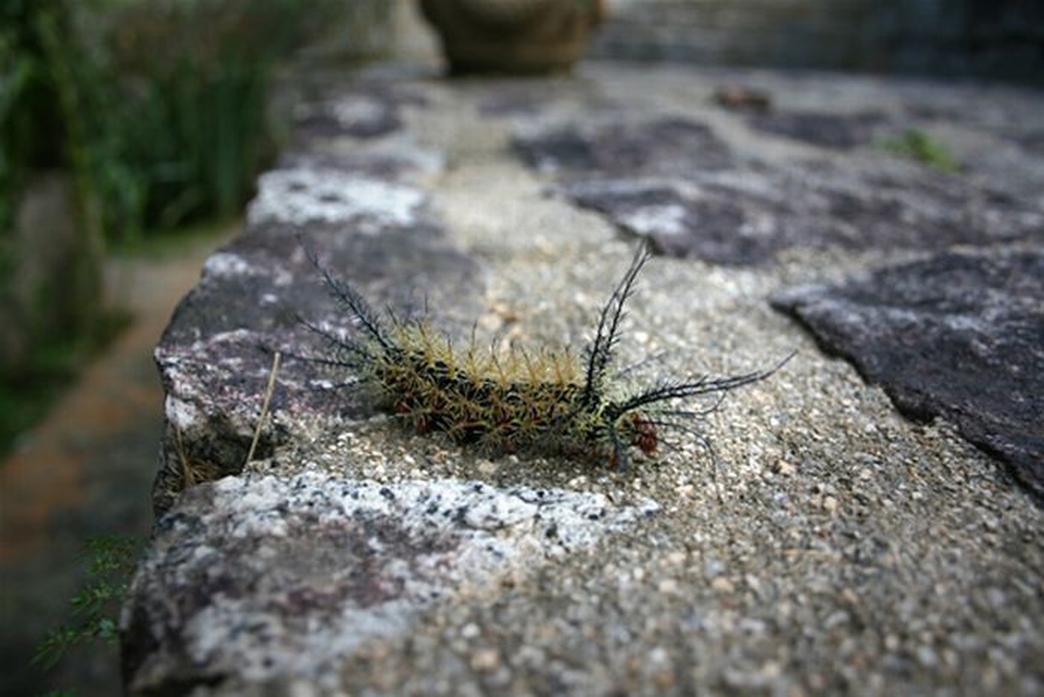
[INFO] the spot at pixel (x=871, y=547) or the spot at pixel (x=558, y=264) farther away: The spot at pixel (x=558, y=264)
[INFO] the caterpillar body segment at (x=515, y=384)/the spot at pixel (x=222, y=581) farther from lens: The caterpillar body segment at (x=515, y=384)
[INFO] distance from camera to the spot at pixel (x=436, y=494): 20.5 cm
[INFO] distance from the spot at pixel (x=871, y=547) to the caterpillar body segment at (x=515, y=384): 6.4 cm
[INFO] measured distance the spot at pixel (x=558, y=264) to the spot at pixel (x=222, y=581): 14.4 cm
